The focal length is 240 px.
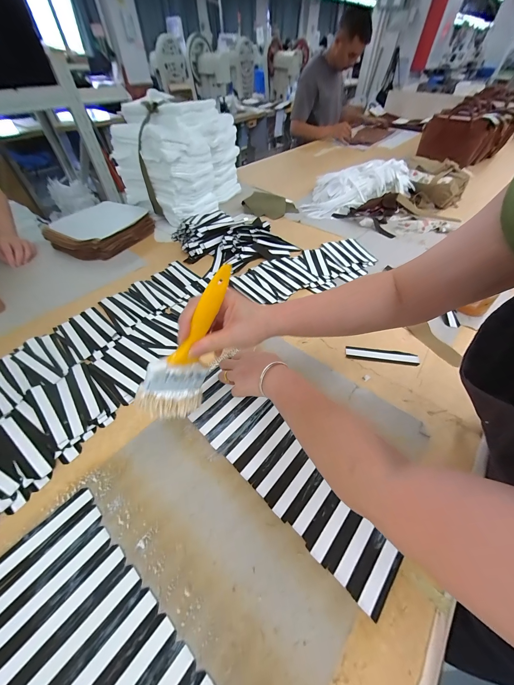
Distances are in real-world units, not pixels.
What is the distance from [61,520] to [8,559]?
0.061m

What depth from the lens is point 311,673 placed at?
246 millimetres

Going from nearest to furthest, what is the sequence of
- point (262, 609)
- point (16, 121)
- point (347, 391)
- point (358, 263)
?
point (262, 609) < point (347, 391) < point (358, 263) < point (16, 121)

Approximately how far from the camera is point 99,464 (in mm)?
372

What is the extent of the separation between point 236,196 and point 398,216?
0.641 meters

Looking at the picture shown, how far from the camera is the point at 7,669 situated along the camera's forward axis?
0.813ft

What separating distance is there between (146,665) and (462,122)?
1.803m

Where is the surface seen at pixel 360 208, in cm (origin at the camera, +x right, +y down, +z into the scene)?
(38.1, -49.4, 90.3)

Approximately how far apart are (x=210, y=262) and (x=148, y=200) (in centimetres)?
32.1

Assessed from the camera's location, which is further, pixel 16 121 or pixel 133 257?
pixel 16 121

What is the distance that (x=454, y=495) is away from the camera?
17.4 centimetres

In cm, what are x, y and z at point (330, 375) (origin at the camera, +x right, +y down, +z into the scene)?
(14.0, 6.2, 46.3)

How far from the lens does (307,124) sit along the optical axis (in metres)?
1.587

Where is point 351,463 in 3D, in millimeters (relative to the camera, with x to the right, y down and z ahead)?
(85, 109, 219)

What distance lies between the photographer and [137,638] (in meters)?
0.262

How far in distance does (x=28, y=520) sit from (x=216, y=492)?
0.252 meters

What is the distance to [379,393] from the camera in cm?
44.5

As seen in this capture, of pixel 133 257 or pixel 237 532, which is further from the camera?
pixel 133 257

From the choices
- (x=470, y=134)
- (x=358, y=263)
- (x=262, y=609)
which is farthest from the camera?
(x=470, y=134)

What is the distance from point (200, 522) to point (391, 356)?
439mm

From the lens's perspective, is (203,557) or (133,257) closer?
(203,557)

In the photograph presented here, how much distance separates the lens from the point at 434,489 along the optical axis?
0.183 m

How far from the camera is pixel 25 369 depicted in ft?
1.566
